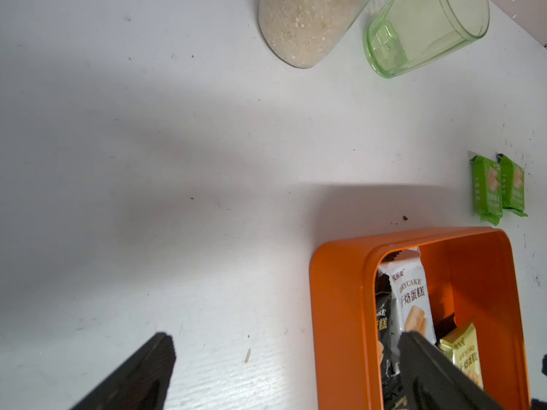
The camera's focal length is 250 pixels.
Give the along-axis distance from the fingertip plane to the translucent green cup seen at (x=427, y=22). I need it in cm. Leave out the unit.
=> 16.2
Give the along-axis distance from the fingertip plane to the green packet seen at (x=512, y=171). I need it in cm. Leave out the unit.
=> 26.5
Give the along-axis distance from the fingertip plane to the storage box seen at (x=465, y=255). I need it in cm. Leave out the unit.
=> 14.2
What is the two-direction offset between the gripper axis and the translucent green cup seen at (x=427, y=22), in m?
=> right by 0.106 and up by 0.119
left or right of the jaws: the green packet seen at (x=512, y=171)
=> right
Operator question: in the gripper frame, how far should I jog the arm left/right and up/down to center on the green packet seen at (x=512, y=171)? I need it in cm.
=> right by 31.7 and down by 3.1
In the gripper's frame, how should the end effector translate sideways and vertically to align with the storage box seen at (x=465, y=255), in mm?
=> right by 185 and down by 72
